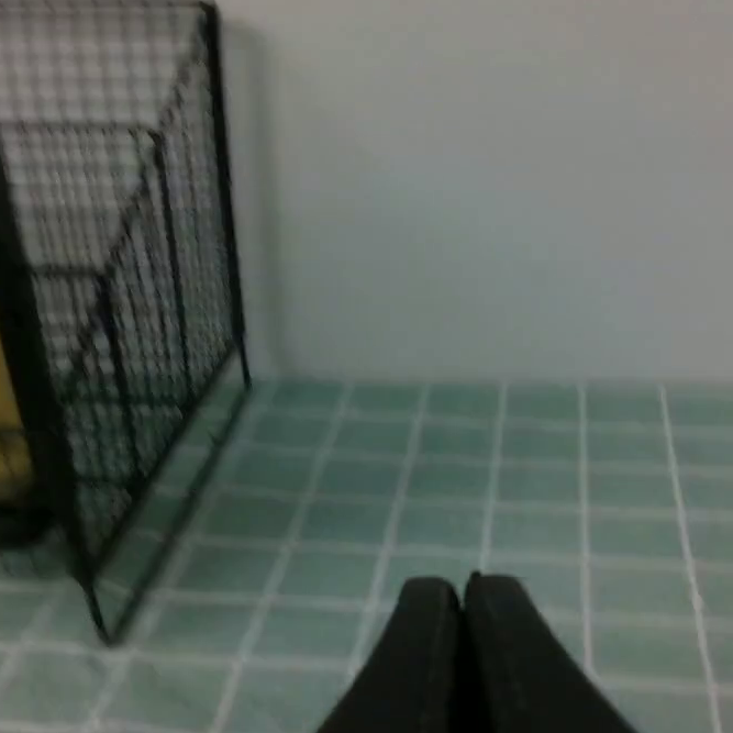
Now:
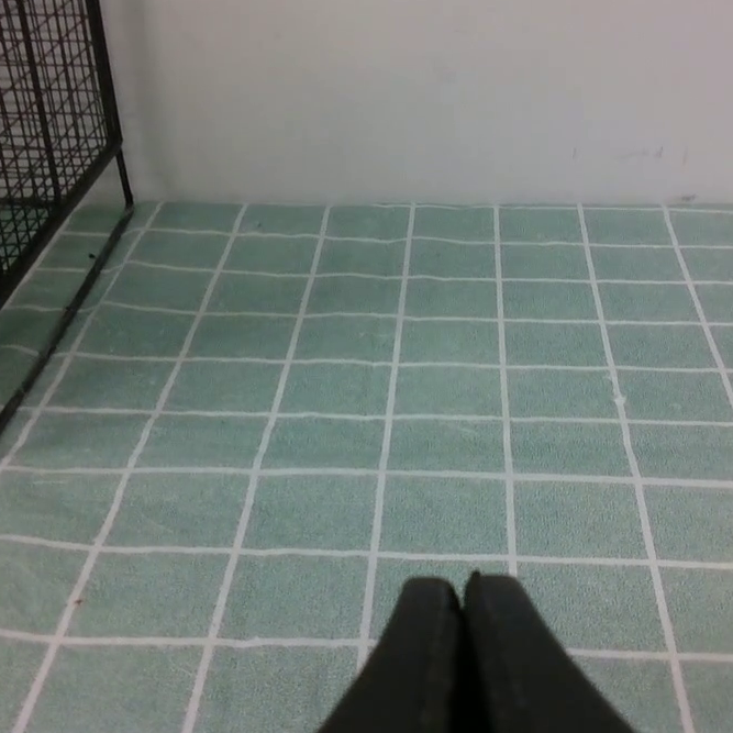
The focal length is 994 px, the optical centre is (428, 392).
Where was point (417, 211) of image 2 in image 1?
[508, 390]
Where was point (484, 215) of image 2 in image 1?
[571, 395]
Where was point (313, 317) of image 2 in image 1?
[410, 501]
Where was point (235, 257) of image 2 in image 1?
[341, 438]
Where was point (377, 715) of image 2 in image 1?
on the gripper
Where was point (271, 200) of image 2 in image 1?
[372, 378]
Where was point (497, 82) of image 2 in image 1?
[581, 278]
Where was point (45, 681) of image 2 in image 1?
out of view
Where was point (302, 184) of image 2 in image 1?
[401, 363]
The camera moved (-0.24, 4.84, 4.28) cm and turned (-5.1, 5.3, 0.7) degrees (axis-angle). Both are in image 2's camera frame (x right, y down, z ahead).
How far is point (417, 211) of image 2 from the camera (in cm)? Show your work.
Same point in image 1: (508, 390)
Lens distortion: small
With the camera's turn undone = (508, 390) rotated by (5.1, -5.3, -0.7) degrees = (415, 301)
Shift in y = 301 − 211 = 90 px
Pixels from centre = 301 − 392 = -91 px
Depth = (focal length × move down − pixels from centre × move ahead) ÷ shift = (994 × 4.84 − (-91) × 4.28) ÷ 90 = (4810.96 − (-389.48)) ÷ 90 = 5200.44 ÷ 90 = 57.8 cm
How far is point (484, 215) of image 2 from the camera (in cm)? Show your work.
Same point in image 1: (571, 395)
Lens distortion: small
With the camera's turn undone = (571, 395) rotated by (5.1, -5.3, -0.7) degrees = (478, 305)
Shift in y = 305 − 215 = 90 px
Pixels from centre = 305 − 392 = -87 px
Depth = (focal length × move down − pixels from centre × move ahead) ÷ shift = (994 × 4.84 − (-87) × 4.28) ÷ 90 = (4810.96 − (-372.36)) ÷ 90 = 5183.32 ÷ 90 = 57.6 cm
